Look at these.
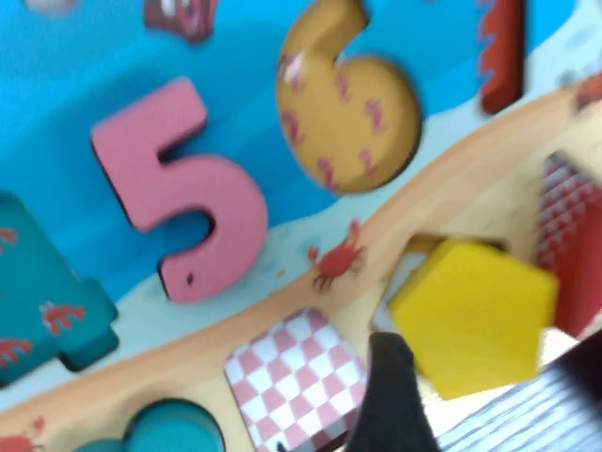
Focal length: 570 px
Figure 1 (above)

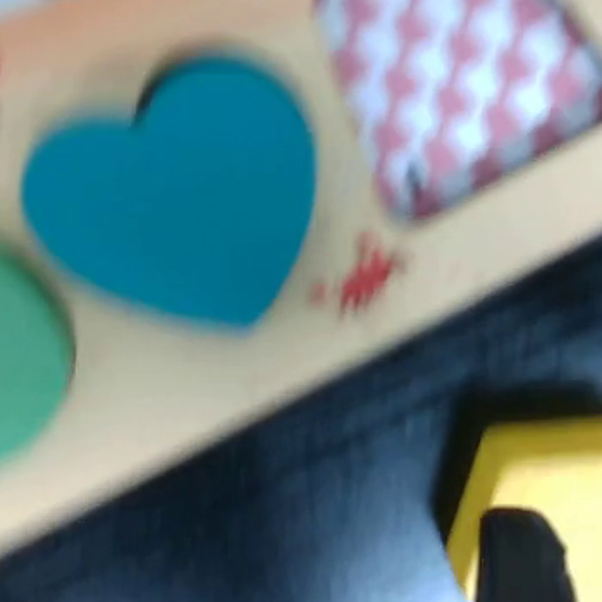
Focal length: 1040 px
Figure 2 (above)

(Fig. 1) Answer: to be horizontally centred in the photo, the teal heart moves right.
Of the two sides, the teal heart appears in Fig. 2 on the left.
